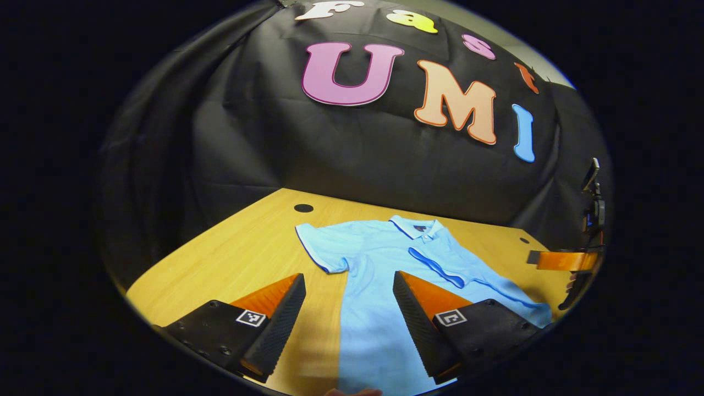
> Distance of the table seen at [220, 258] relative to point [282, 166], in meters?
0.41 m
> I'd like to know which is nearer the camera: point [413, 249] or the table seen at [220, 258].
The table seen at [220, 258]
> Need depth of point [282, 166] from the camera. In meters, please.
0.55 m
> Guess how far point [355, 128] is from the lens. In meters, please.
0.48 m
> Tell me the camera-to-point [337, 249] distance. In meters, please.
0.32 m
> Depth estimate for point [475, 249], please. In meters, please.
0.36 m
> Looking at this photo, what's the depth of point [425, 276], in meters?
0.27 m
